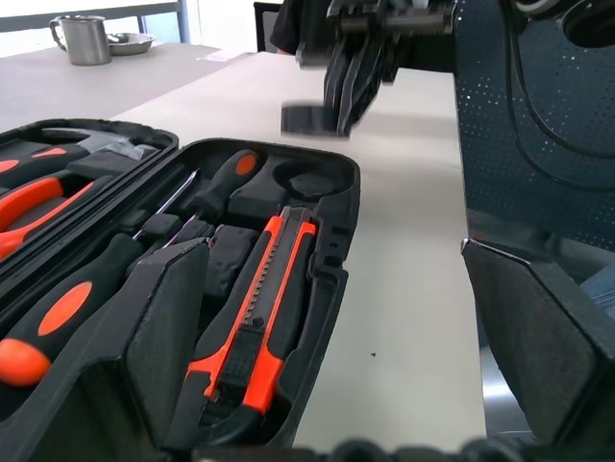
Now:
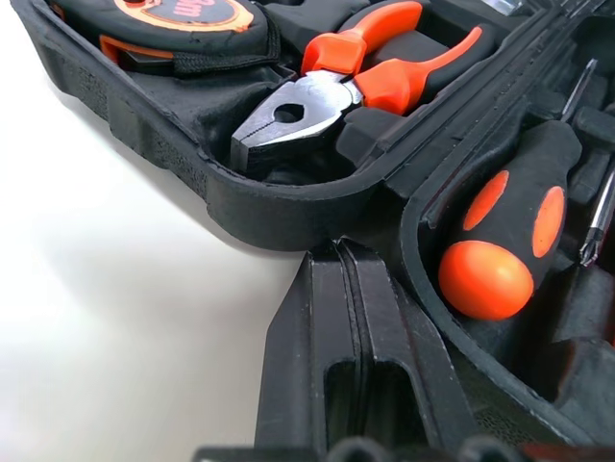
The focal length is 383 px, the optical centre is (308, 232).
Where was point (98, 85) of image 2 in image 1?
out of view
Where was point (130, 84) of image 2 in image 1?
out of view
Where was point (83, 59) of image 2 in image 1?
out of view
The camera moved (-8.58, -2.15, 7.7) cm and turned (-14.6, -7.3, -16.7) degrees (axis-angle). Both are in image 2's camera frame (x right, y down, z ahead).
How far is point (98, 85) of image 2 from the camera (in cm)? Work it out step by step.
Match in image 1: out of view, so can't triangulate
Depth ~ 9.2 cm
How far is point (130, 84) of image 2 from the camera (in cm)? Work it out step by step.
Match in image 1: out of view, so can't triangulate
Depth ~ 8.8 cm
